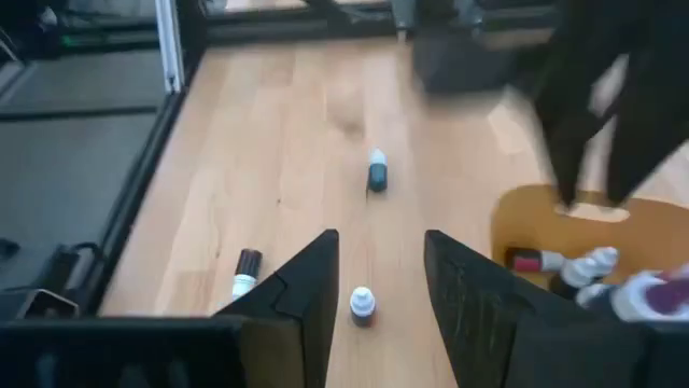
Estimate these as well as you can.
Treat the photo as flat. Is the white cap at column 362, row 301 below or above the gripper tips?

Below.

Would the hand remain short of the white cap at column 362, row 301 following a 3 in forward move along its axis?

Yes.

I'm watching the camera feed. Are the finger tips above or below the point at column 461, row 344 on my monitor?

Above.

